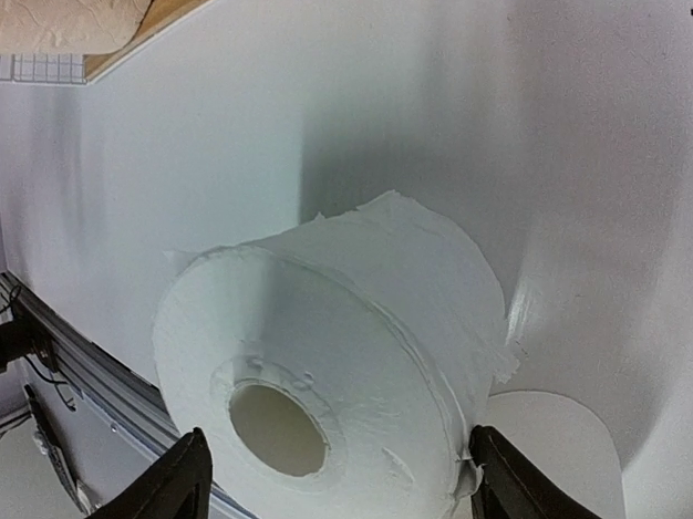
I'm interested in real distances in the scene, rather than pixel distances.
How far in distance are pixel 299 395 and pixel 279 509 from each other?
0.052 metres

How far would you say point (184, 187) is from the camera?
0.236 metres

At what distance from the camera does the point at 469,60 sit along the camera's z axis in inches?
5.62

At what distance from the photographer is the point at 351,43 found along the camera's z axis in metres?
0.164

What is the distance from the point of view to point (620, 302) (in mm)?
136

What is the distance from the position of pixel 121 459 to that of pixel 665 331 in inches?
23.48

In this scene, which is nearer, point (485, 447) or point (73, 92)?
point (485, 447)

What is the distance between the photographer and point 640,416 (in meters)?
0.138

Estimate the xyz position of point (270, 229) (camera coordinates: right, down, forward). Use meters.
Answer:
(-0.042, -0.017, 0.210)

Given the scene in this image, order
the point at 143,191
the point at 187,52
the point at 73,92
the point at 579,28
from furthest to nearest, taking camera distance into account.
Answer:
1. the point at 73,92
2. the point at 143,191
3. the point at 187,52
4. the point at 579,28

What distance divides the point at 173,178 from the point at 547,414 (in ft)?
0.881

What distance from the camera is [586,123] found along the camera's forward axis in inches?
5.02

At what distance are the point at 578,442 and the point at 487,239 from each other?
0.387 ft

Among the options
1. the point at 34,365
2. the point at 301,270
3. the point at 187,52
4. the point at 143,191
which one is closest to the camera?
the point at 301,270

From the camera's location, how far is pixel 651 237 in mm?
124

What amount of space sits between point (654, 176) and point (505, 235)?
2.85 inches

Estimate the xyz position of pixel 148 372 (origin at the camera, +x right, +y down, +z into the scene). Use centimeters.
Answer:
(-18.7, 10.7, 31.8)

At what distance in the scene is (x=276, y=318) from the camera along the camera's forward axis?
0.284ft

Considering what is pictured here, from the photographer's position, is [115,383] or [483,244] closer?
[483,244]

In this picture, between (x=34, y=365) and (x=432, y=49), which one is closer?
(x=432, y=49)

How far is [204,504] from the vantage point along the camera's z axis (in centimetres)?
8.4

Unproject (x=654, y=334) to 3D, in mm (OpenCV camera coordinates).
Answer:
(138, 34, 130)

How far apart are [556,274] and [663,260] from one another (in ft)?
0.167
